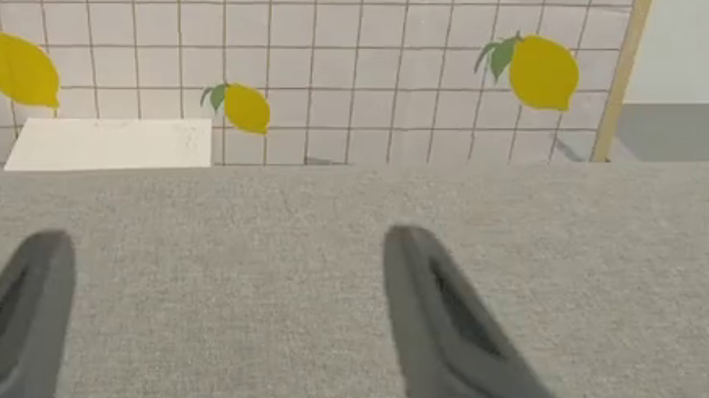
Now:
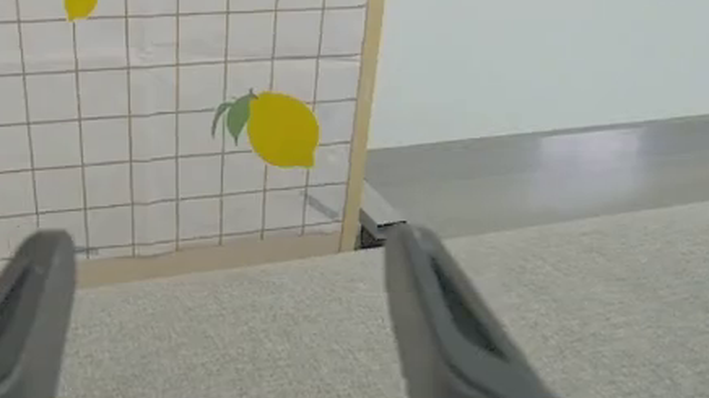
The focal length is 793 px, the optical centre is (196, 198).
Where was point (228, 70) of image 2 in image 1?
[499, 12]
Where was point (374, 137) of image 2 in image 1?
[632, 89]
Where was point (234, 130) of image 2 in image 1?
[496, 70]
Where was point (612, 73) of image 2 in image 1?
out of view
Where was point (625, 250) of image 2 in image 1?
out of view
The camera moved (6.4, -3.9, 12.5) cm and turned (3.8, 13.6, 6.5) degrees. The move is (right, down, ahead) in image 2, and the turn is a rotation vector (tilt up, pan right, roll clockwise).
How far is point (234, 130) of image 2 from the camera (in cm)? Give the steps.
Match in image 1: (496, 70)
Lens distortion: small
Without the rotation = (496, 70) rotated by (-3.8, -13.6, -6.5) degrees = (282, 109)
Shift in x = 282 - 234 = 48 px
Pixels from centre = 282 - 196 = 86 px
Depth = (focal length * move right - pixels from centre * move ahead) / shift = (793 * 6.4 - 86 * 12.5) / 48 = (5075.2 - 1075) / 48 = 4000.2 / 48 = 83.3 cm
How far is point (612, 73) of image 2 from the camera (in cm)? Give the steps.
Match in image 1: out of view, so can't triangulate
Estimated depth: about 114.5 cm
